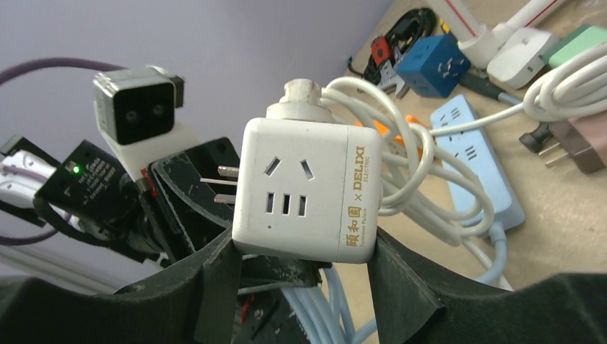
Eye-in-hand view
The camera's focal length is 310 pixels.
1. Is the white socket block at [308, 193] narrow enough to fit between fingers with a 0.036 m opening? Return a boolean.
false
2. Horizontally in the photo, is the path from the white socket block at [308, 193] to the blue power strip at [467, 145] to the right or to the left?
right
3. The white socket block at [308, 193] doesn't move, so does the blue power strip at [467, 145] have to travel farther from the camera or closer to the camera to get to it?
closer
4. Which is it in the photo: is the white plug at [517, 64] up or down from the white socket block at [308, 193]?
up
